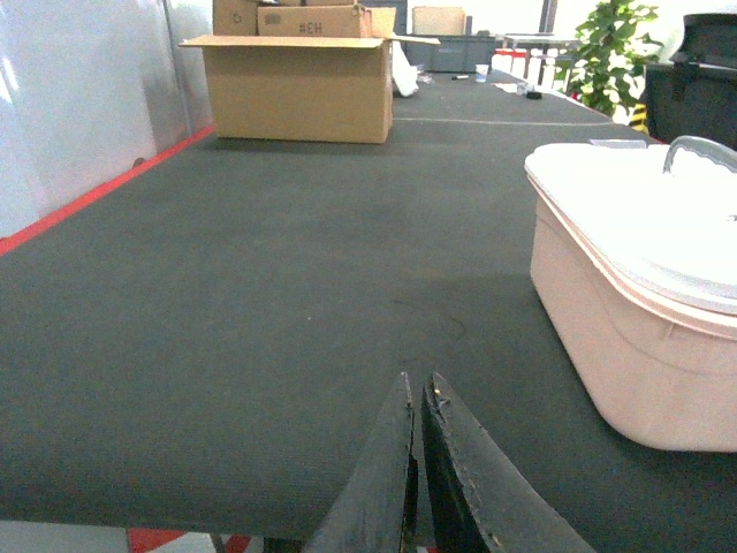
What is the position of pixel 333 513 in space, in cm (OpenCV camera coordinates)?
(-0.6, 3.1, 6.3)

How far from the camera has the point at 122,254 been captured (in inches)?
25.80

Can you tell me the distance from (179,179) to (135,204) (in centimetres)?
14.2

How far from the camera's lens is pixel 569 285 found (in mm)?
426

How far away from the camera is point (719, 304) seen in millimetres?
265

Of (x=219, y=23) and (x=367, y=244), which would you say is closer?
(x=367, y=244)

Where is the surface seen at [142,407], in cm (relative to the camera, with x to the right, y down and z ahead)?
(-20.3, 10.5, 40.2)

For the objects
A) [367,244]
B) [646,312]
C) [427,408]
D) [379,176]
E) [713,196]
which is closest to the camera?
[427,408]

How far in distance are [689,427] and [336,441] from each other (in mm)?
261

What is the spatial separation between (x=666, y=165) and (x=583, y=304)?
0.169m

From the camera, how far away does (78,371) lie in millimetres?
440

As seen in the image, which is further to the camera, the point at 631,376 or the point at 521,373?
the point at 521,373

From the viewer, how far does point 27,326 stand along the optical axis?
501 millimetres

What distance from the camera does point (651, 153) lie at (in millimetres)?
497

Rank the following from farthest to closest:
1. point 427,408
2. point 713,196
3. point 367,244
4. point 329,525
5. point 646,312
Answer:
point 367,244, point 713,196, point 646,312, point 427,408, point 329,525

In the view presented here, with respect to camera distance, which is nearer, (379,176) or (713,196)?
(713,196)

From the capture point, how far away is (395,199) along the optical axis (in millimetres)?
853

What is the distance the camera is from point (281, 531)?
344mm

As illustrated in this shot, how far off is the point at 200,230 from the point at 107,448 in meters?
0.421

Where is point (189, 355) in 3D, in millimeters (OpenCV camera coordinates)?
(-185, 68, 461)

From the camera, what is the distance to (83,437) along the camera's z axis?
1.243ft

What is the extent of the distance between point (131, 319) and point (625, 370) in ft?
1.593

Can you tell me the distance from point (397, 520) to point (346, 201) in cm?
80.7
